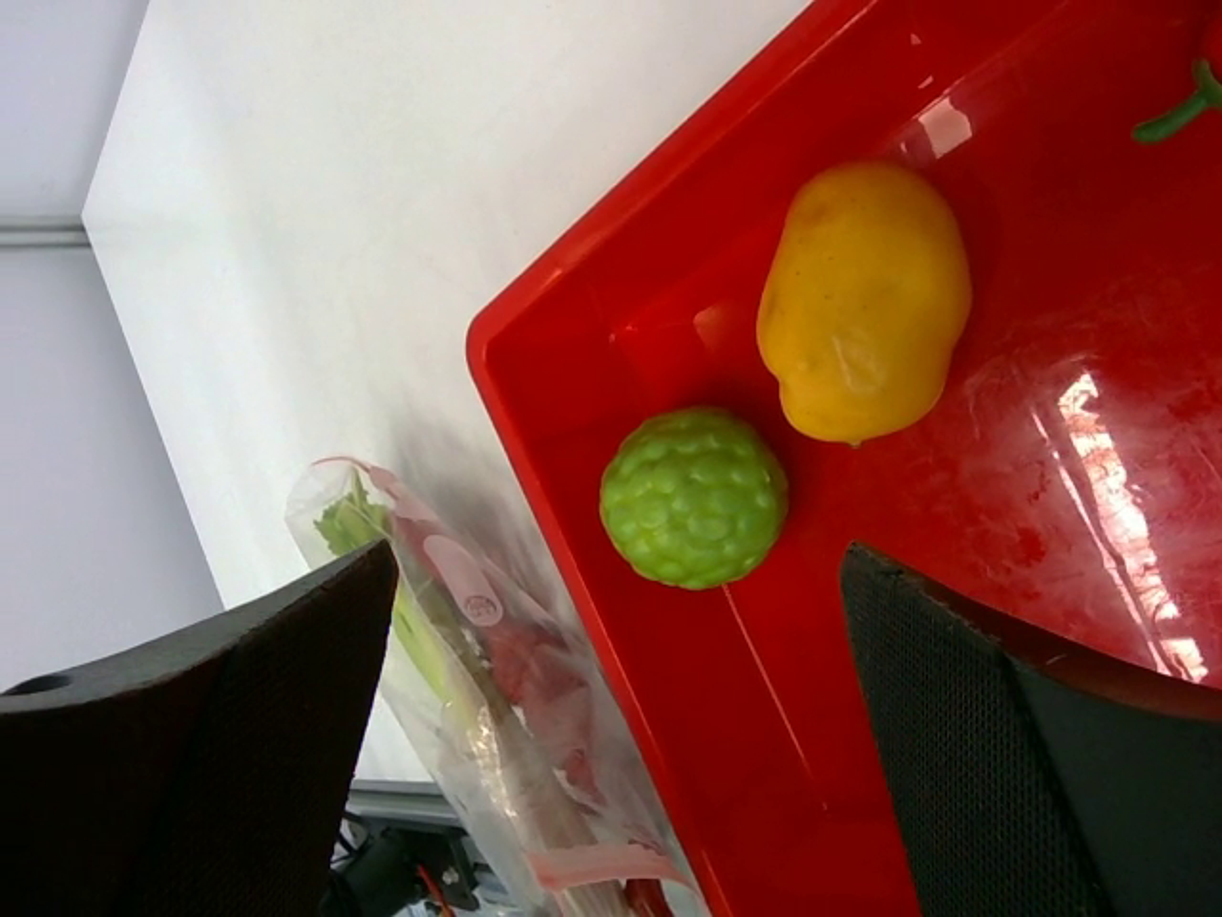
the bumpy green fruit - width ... 2.9 inches
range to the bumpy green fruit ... 11.4 inches
